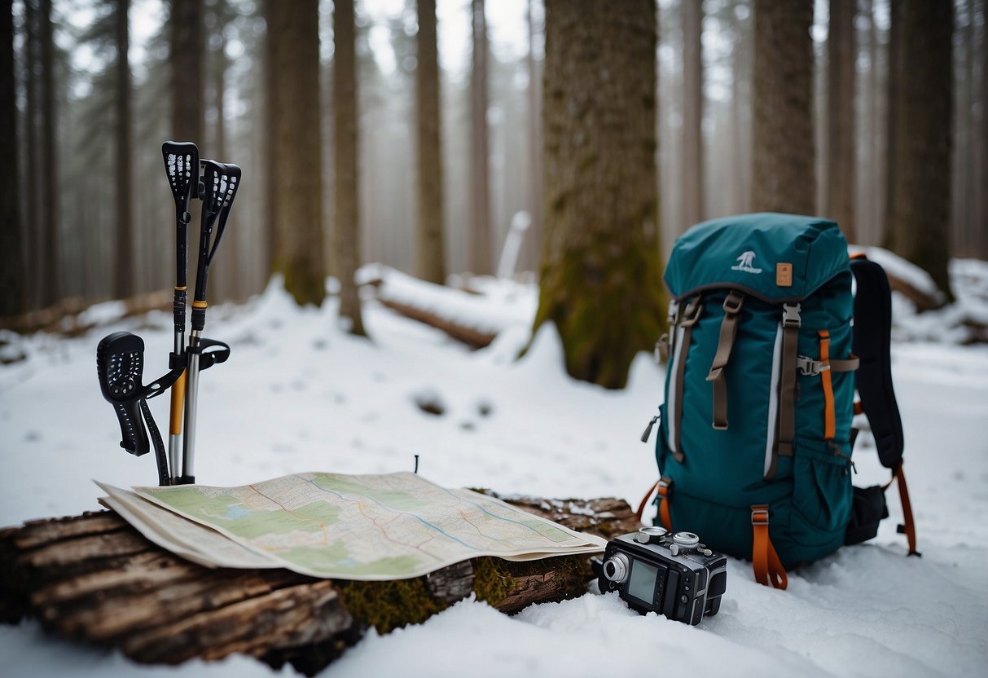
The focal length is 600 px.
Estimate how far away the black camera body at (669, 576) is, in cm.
181.8
